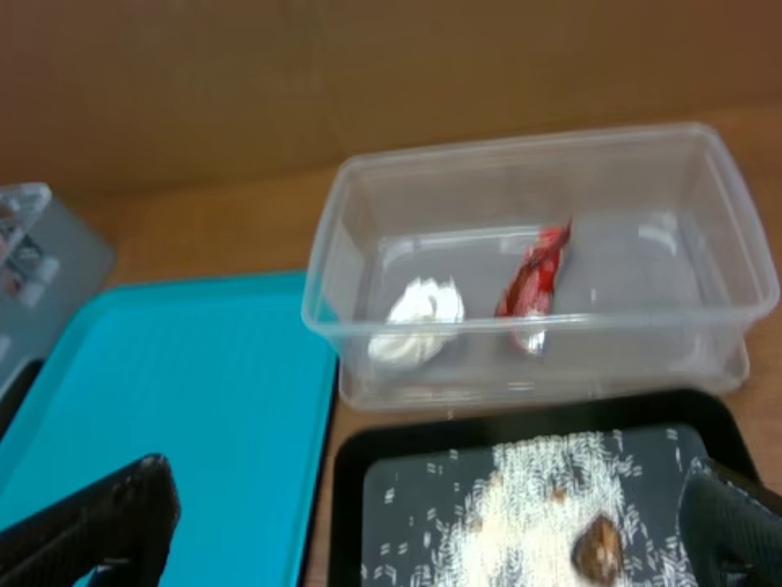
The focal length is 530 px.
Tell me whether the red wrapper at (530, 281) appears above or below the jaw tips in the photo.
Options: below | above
above

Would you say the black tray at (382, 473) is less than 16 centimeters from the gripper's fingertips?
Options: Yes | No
No

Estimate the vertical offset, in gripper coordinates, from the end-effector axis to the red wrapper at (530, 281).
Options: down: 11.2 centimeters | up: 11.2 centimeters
down: 11.2 centimeters

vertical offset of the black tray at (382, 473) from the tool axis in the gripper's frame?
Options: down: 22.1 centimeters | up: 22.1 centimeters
down: 22.1 centimeters

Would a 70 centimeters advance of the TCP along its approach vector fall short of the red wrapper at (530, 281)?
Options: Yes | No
No

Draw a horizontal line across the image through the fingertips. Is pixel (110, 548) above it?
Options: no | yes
no

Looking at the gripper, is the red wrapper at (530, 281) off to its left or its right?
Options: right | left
right

